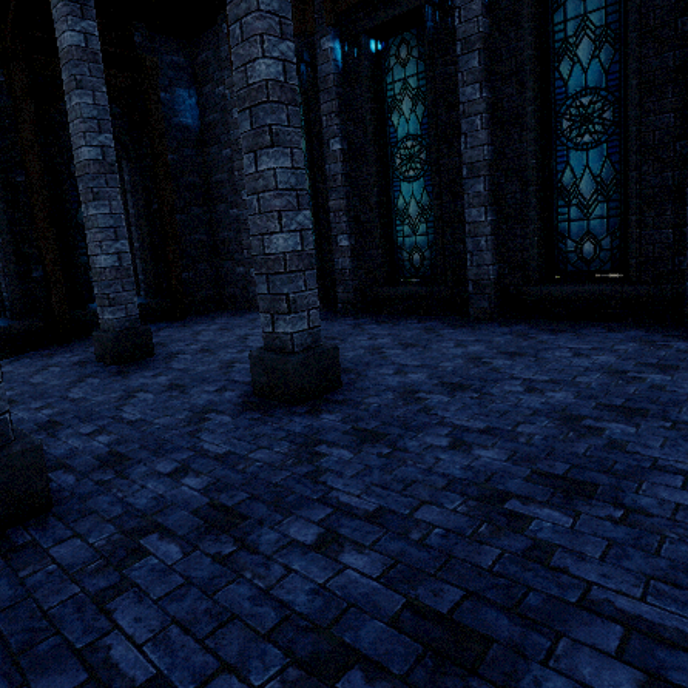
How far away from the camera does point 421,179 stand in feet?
30.9

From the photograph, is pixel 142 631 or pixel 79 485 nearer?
pixel 142 631

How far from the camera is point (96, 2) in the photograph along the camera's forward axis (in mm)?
10016

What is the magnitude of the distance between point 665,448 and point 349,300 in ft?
24.2

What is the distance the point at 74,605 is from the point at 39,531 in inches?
35.1

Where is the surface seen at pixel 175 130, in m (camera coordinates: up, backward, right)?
(5.48, -11.93, -4.35)

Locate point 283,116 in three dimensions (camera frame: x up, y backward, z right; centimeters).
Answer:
(223, -465, -61)

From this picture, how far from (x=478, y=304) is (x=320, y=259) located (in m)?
3.87

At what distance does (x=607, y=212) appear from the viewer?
7693 mm

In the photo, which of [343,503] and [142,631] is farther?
[343,503]

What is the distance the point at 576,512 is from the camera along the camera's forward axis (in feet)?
9.59

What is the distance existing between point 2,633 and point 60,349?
27.5ft

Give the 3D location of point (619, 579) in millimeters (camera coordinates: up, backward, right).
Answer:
(-1034, -2396, 1206)

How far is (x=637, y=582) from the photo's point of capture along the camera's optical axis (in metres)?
2.37

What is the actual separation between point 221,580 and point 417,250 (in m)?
8.19

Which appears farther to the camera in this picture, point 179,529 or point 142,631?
point 179,529

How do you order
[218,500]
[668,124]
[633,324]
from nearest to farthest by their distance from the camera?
[218,500]
[668,124]
[633,324]

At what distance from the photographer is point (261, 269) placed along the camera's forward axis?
500 centimetres

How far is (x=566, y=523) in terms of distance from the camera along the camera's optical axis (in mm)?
2827

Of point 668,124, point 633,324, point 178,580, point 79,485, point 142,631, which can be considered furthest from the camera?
point 633,324

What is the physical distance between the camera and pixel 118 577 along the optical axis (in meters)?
2.53

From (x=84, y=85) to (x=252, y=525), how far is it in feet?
23.2

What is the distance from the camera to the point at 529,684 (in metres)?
1.89
